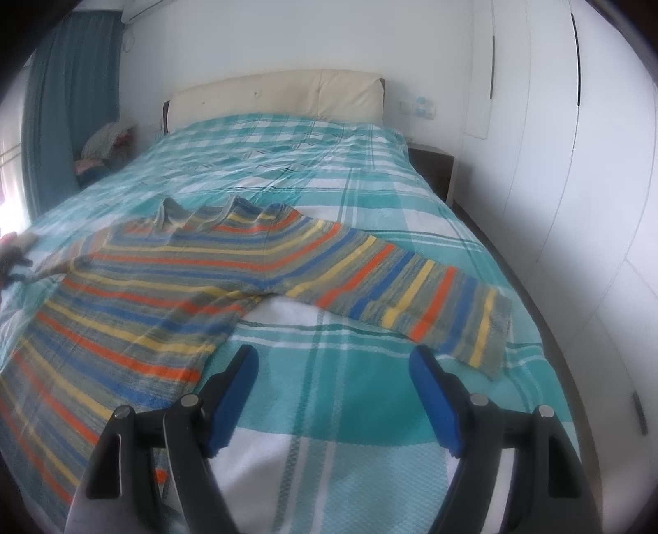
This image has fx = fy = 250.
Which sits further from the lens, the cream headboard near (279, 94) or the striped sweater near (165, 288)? the cream headboard
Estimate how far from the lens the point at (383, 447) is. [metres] around 0.127 metres
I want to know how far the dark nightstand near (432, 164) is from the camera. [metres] around 1.294 metres
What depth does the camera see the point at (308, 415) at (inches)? around 5.6 inches
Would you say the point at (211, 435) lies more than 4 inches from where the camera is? no
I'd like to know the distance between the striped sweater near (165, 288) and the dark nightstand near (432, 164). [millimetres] around 1485 millimetres
